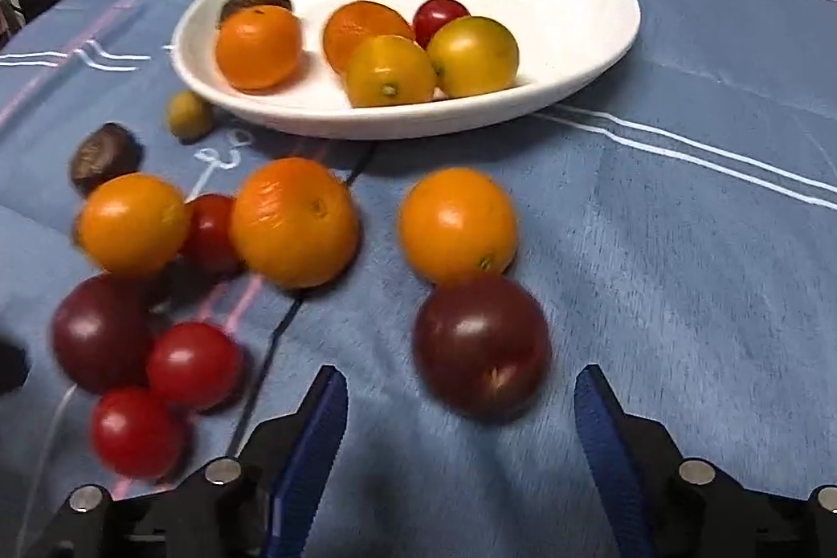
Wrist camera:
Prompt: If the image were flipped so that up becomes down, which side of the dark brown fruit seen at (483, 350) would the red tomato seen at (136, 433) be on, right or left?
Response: Left

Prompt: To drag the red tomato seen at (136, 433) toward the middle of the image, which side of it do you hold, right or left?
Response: Right

